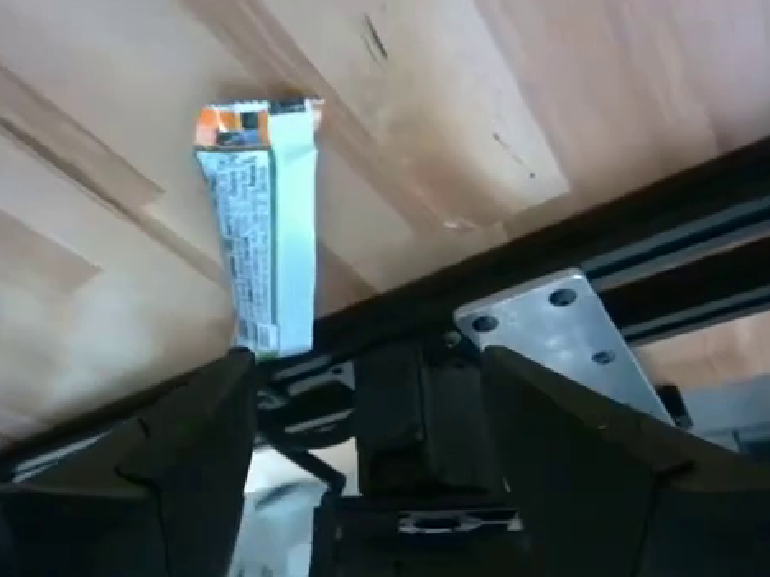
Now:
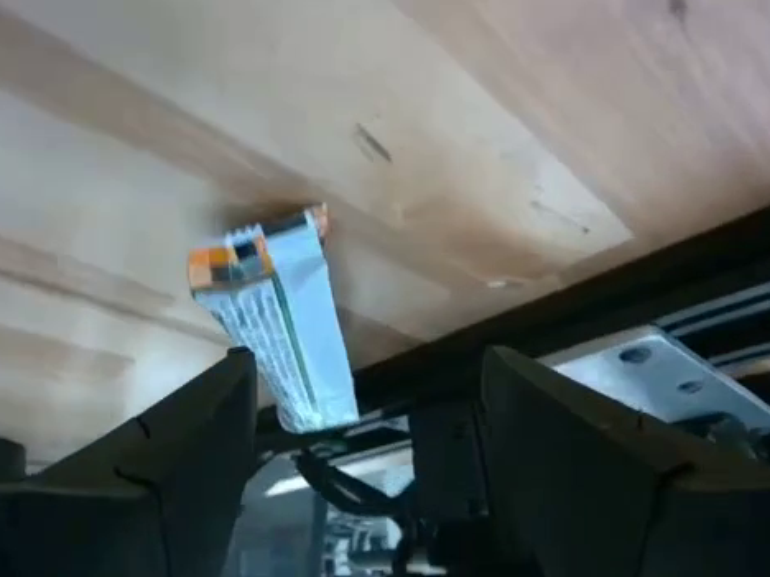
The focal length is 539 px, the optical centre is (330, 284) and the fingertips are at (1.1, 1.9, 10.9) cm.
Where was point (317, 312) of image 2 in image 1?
[299, 203]
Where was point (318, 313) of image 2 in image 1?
[300, 204]
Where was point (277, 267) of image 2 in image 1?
[273, 143]
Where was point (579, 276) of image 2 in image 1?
[521, 230]
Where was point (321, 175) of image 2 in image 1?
[325, 63]
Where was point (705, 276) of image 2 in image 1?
[623, 229]
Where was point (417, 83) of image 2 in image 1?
out of view
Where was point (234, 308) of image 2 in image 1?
[229, 171]
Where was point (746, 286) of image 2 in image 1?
[655, 234]
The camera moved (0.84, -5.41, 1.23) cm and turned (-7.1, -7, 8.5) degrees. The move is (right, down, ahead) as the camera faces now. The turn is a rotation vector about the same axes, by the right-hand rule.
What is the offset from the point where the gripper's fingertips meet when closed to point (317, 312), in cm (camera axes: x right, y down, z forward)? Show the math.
Same point in image 1: (299, 203)
Lens distortion: small
Corrected for the turn = (299, 203) rotated by (7.1, 7, -8.5) degrees = (348, 134)
Parallax in y = 134 - 312 = -178 px
Pixels from centre = 134 - 284 = -150 px
Depth = (focal length × move down - pixels from centre × move ahead) / parallax = (539 × (-5.41) - (-150) × 1.23) / (-178) = (-2915.99 - (-184.5)) / (-178) = -2731.49 / (-178) = 15.3 cm
Right of the camera = (x - centre x) × depth / focal length = (317 - 330) × 15.3 / 539 = -0.4 cm
Down from the camera = (y - centre y) × depth / focal length = (312 - 284) × 15.3 / 539 = 0.8 cm
Offset = (right, down, depth) - fingertips = (-0.4, 0.8, 15.3) - (1.1, 1.9, 10.9) = (-1.5, -1.1, 4.4) cm
Would closing now pinch that exact spot? no
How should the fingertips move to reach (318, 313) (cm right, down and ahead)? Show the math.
Same point in image 1: (300, 204)
Lens distortion: small
Corrected for the turn = (300, 204) rotated by (7.1, 7, -8.5) degrees = (349, 135)
Parallax in y = 135 - 313 = -178 px
Pixels from centre = 135 - 284 = -149 px
Depth = (focal length × move down - pixels from centre × move ahead) / parallax = (539 × (-5.41) - (-149) × 1.23) / (-178) = (-2915.99 - (-183.27)) / (-178) = -2732.72 / (-178) = 15.4 cm
Right of the camera = (x - centre x) × depth / focal length = (318 - 330) × 15.4 / 539 = -0.3 cm
Down from the camera = (y - centre y) × depth / focal length = (313 - 284) × 15.4 / 539 = 0.8 cm
Offset = (right, down, depth) - fingertips = (-0.3, 0.8, 15.4) - (1.1, 1.9, 10.9) = (-1.4, -1.1, 4.5) cm
Would closing now pinch that exact spot? no
